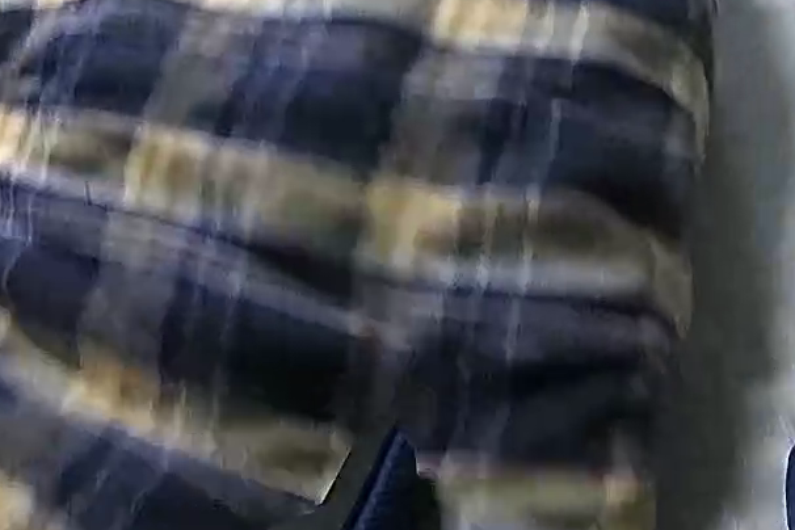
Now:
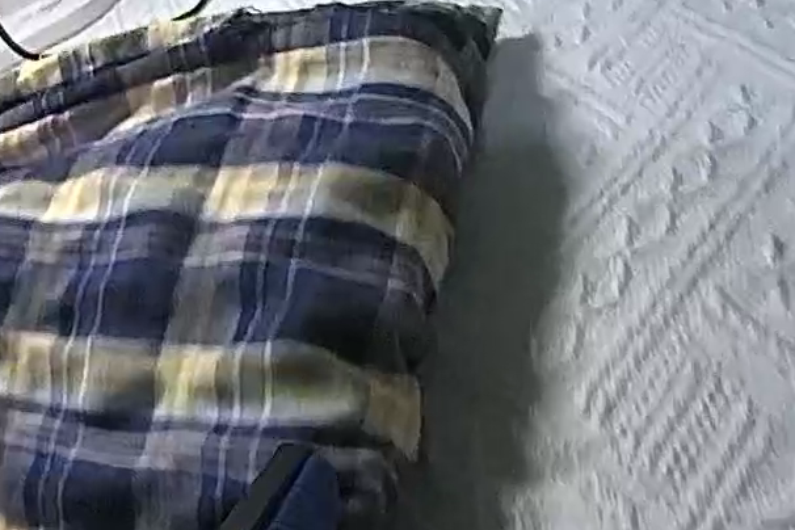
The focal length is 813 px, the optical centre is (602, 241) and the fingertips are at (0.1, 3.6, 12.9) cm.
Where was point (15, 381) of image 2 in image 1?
[148, 191]
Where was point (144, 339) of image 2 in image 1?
[347, 165]
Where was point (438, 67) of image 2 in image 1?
out of view
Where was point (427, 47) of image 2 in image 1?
out of view
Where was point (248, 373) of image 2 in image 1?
[505, 225]
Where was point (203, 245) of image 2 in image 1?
[431, 68]
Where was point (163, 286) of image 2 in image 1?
[378, 107]
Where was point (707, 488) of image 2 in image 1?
out of view
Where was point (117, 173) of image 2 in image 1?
out of view
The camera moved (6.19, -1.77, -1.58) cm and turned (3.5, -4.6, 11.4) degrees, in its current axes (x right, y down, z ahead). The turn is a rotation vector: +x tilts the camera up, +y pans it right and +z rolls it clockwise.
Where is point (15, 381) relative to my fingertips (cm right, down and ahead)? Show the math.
Same point in image 1: (148, 191)
Lens distortion: too large to triangulate
Estimated depth ~ 14.1 cm
Right of the camera ~ -12.8 cm
Down from the camera ~ 3.0 cm
From the fingertips = (right, down, depth) - fingertips = (-12.8, 3.0, 14.1) - (0.1, 3.6, 12.9) = (-12.9, -0.6, 1.2) cm
Would closing now pinch that exact spot? no
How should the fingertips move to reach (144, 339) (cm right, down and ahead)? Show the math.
Same point in image 1: (347, 165)
Lens distortion: too large to triangulate
Estimated depth ~ 14.4 cm
Right of the camera ~ -9.2 cm
Down from the camera ~ 2.0 cm
From the fingertips = (right, down, depth) - fingertips = (-9.2, 2.0, 14.4) - (0.1, 3.6, 12.9) = (-9.3, -1.6, 1.5) cm
Would closing now pinch that exact spot? no
